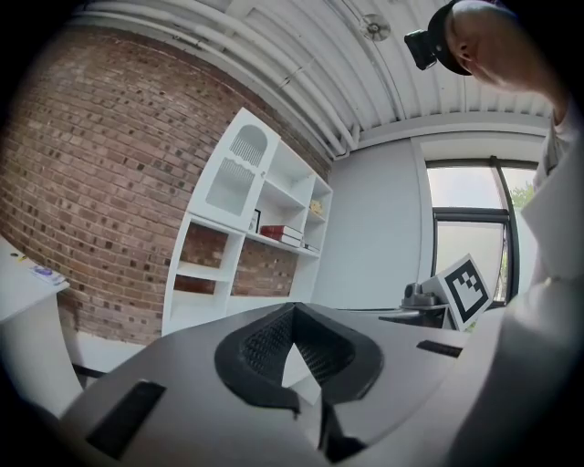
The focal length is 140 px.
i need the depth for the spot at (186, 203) Maybe 72.1 cm.
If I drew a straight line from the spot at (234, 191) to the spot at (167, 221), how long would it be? Straight line: 47.4 cm.
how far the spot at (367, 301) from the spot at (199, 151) It's about 173.9 cm.
